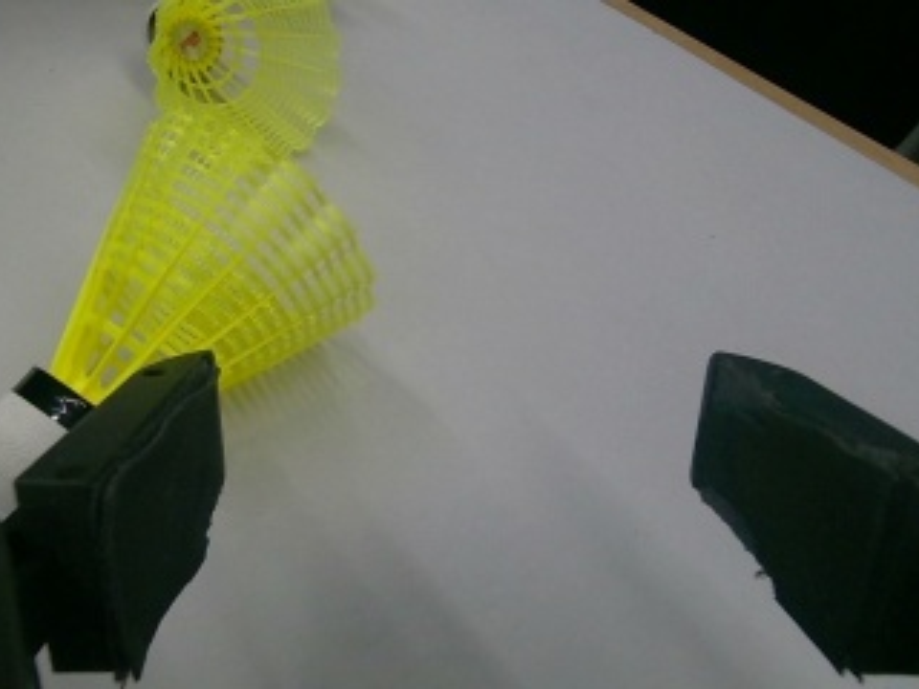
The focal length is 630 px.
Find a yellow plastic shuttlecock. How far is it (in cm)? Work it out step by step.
Location: (242, 55)
Endpoints: (156, 77), (340, 77)
Apparent size = 340 − 156 = 184 px
Real size ≈ 6.2 cm
Distance = focal length × real size / apparent size = 630 × 6.2 / 184 = 21.2 cm
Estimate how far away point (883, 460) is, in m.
0.065
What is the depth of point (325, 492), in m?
0.142
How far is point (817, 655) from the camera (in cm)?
14.2
